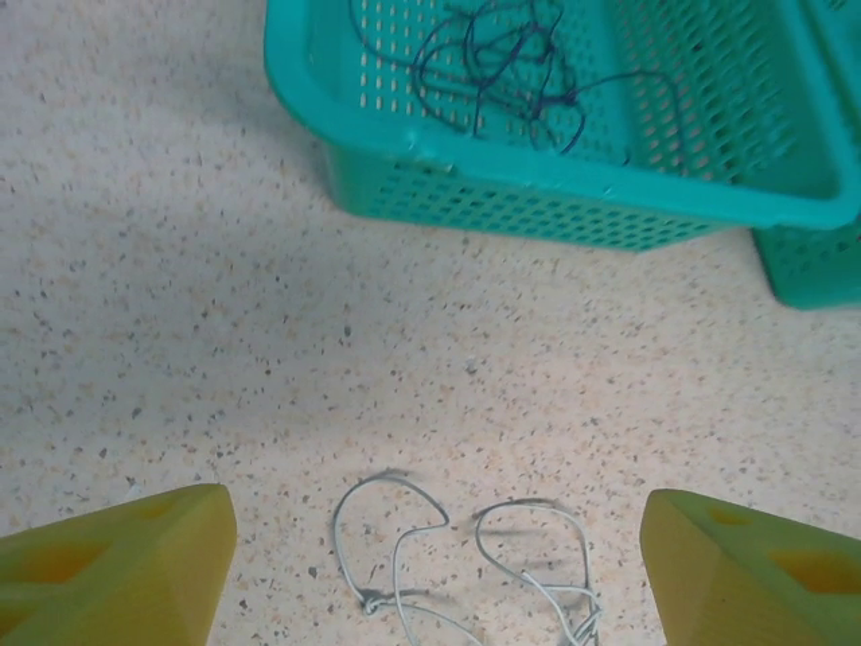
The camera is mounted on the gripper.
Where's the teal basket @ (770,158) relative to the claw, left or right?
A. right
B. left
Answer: A. right
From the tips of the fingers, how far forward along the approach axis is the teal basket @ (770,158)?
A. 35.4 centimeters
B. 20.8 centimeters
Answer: B. 20.8 centimeters
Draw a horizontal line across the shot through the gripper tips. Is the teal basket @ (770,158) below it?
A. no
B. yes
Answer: A. no
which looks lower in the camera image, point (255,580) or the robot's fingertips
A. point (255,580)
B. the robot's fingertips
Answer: A. point (255,580)
